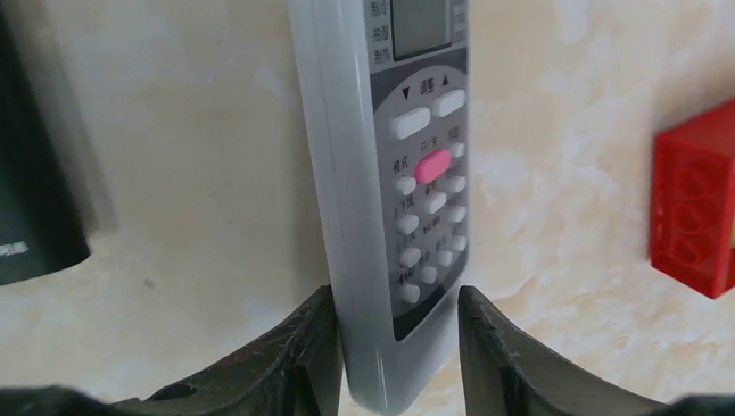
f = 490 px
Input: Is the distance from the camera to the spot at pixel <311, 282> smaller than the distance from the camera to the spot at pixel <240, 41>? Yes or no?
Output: No
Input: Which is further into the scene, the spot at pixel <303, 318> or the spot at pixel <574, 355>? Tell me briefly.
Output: The spot at pixel <574, 355>, by depth.
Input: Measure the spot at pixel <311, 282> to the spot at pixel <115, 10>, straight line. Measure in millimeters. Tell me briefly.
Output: Roughly 86 mm in a straight line.
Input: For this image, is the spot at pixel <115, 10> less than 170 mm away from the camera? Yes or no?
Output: Yes
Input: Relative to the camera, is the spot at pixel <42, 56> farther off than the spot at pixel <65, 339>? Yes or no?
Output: No
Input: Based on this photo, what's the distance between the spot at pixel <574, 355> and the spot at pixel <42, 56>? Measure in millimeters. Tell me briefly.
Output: I get 220 mm.
